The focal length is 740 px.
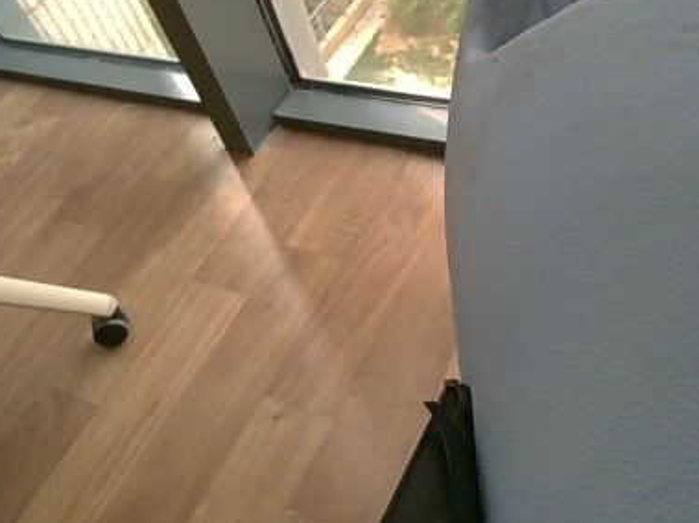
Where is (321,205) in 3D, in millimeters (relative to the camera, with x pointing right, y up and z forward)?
(-41, 88, 1152)

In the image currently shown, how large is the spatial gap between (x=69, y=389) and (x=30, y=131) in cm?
69.7

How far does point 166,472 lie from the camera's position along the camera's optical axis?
0.926m

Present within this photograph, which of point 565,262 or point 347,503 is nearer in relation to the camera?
point 565,262

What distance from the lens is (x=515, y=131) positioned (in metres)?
0.083

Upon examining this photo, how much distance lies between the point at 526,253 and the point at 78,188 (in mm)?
1387

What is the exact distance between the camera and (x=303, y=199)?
3.852 ft

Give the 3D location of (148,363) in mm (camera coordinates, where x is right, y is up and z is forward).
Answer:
(-276, -141, 1048)

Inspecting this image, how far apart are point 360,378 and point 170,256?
1.364ft

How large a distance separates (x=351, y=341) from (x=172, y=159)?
0.575 m

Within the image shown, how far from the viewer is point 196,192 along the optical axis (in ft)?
4.146

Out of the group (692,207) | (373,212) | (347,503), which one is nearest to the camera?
(692,207)

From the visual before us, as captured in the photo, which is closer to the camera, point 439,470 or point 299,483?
point 439,470

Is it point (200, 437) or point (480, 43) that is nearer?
point (480, 43)

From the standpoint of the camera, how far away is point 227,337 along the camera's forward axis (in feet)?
3.395

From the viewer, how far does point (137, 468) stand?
0.945 metres

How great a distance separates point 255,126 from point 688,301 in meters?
1.277

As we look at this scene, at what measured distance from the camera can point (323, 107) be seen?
1.288 meters

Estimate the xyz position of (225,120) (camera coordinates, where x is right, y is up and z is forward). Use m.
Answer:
(-0.209, 0.243, 1.281)

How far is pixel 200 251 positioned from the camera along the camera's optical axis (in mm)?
1166

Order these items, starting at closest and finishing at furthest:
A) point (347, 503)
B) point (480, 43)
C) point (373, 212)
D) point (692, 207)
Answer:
point (692, 207) → point (480, 43) → point (347, 503) → point (373, 212)

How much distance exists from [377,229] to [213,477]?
0.412 meters

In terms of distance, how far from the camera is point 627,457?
6.5cm
